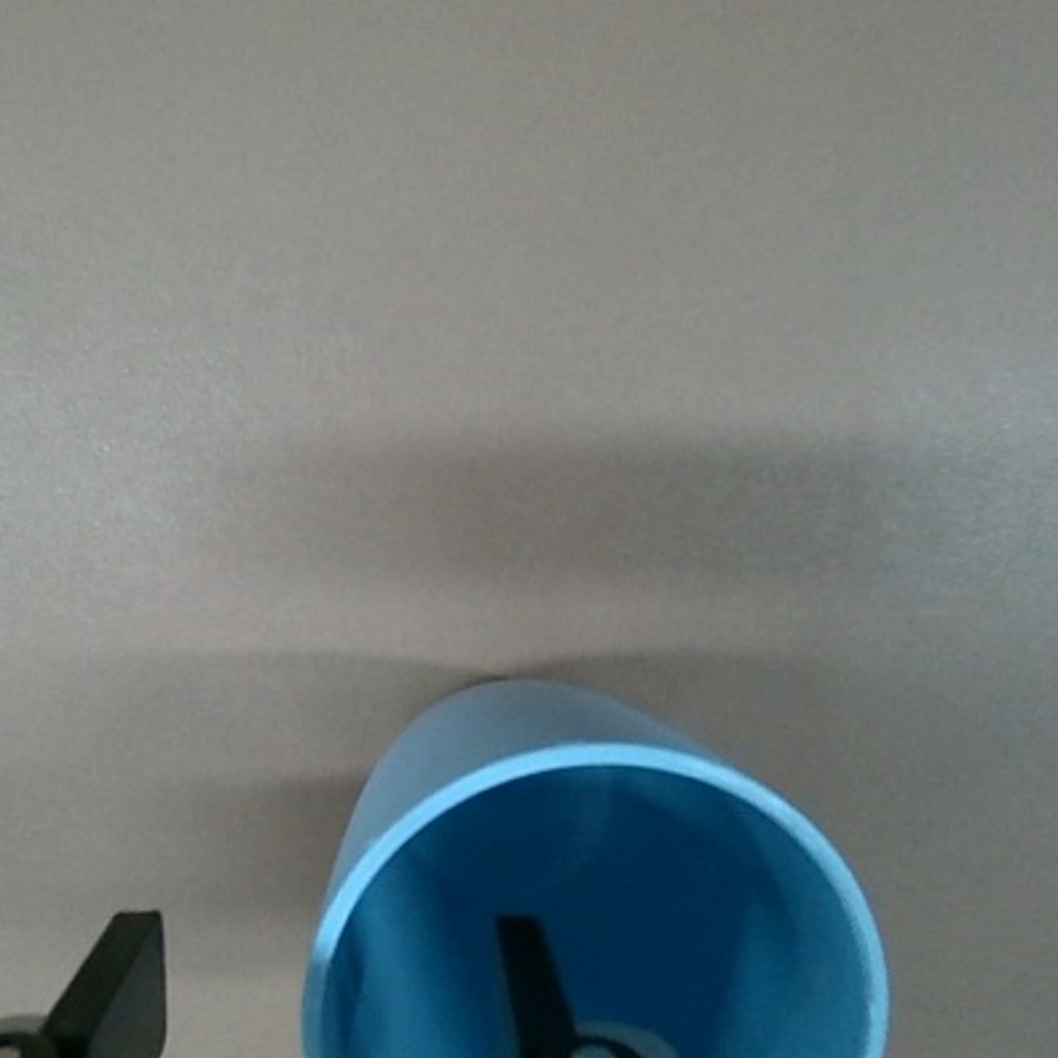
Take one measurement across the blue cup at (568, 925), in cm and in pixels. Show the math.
Real span ≈ 7.0 cm
Edges: (303, 1021), (822, 834)
Span in the image = √((822 - 303)² + (1021 - 834)²) = 552 px
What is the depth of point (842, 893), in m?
0.135
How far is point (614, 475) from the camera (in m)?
0.221
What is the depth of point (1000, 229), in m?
0.215
